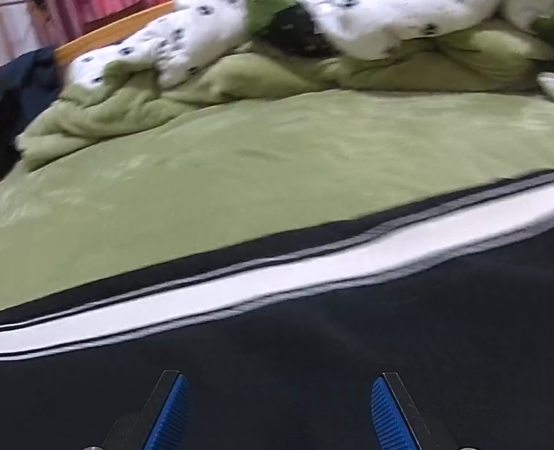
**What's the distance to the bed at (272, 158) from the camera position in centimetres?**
About 48.4 cm.

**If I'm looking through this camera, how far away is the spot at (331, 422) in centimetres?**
17.1 cm.

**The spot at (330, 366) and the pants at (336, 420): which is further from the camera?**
Probably the spot at (330, 366).

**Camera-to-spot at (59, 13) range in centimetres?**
I'd estimate 197.5 cm.

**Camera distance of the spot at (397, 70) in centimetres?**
The spot at (397, 70) sits about 62.8 cm away.

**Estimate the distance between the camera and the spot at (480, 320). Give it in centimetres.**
The spot at (480, 320) sits about 19.2 cm away.

